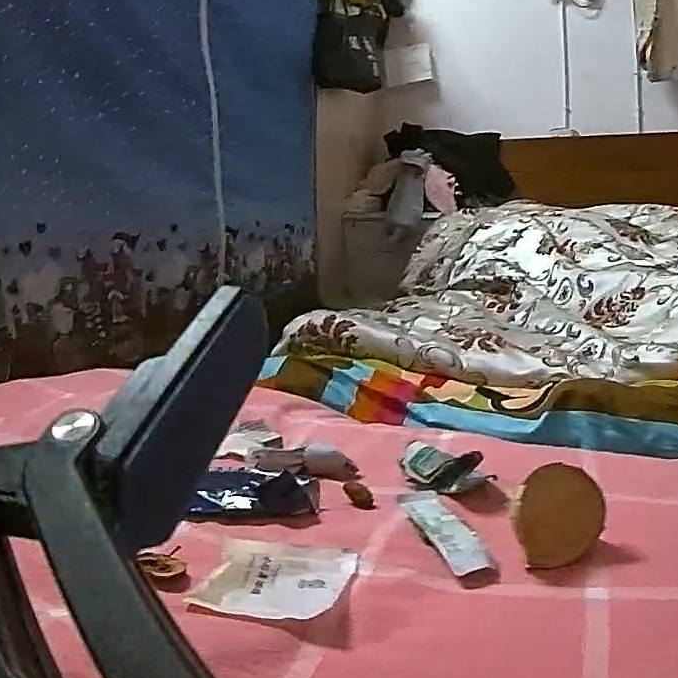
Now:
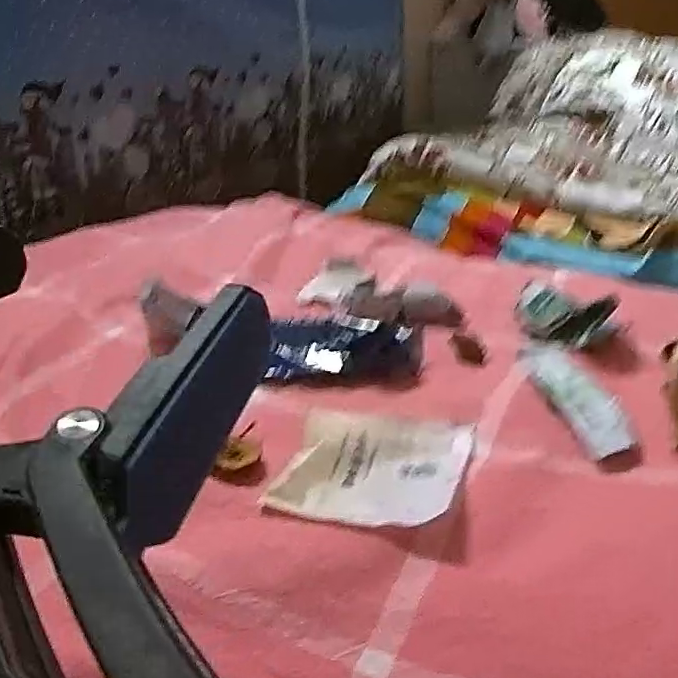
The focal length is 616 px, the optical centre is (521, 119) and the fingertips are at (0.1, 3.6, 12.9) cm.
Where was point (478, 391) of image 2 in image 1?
[364, 527]
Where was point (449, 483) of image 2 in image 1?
[336, 592]
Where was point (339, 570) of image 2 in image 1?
[249, 652]
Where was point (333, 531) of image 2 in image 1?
[244, 623]
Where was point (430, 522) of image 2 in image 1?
[318, 617]
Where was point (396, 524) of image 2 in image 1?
[293, 619]
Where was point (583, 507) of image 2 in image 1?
[445, 611]
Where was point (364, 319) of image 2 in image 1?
[270, 469]
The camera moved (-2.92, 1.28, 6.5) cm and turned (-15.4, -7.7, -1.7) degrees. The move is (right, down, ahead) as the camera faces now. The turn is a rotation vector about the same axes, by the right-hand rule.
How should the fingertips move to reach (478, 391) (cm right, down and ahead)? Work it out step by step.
In image 1: (364, 527)
Lens distortion: too large to triangulate
Estimated depth ≈ 25.8 cm
Right of the camera ≈ -1.9 cm
Down from the camera ≈ 12.3 cm
Offset = (right, down, depth) − fingertips = (-1.9, 12.3, 25.8) − (0.1, 3.6, 12.9) = (-2.0, 8.7, 12.9) cm
Between the fingers? no
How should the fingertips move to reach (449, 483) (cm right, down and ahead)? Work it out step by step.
In image 1: (336, 592)
Lens distortion: too large to triangulate
Estimated depth ≈ 18.6 cm
Right of the camera ≈ -2.5 cm
Down from the camera ≈ 12.7 cm
Offset = (right, down, depth) − fingertips = (-2.5, 12.7, 18.6) − (0.1, 3.6, 12.9) = (-2.6, 9.1, 5.7) cm
Between the fingers? no
